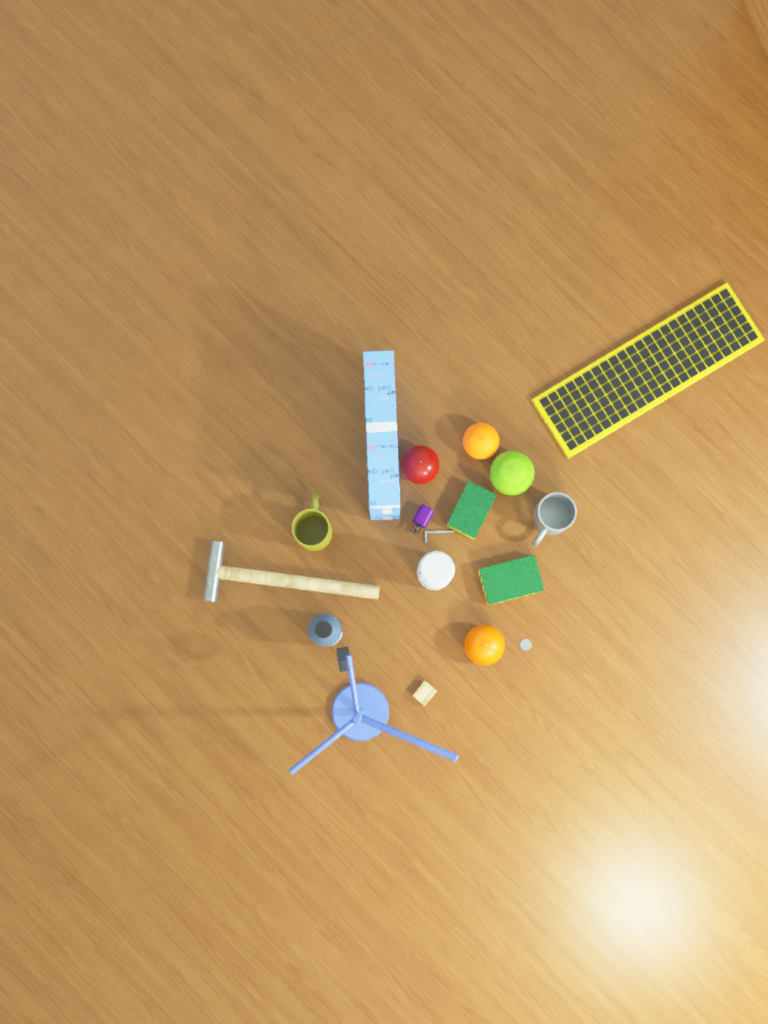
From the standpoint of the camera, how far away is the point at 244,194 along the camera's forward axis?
251.0 cm

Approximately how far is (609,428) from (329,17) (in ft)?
3.171

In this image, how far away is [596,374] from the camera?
245.3 cm

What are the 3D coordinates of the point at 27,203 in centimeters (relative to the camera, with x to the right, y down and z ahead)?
(-68.3, -59.1, 251.0)

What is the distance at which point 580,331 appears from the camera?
8.132ft

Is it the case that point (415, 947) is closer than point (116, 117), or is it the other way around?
point (415, 947)

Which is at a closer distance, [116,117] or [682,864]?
[682,864]

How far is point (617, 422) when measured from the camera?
2.445 m

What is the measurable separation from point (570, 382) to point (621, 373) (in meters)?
0.098

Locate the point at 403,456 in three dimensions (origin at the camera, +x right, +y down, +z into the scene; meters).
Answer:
(0.036, -0.102, 2.411)

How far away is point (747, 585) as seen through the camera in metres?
2.427

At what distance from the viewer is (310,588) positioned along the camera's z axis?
2.409 m

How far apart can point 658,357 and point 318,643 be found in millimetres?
829

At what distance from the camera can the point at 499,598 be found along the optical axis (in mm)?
2395

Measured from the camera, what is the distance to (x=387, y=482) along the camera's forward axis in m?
2.247

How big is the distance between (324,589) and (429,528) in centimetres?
22.6
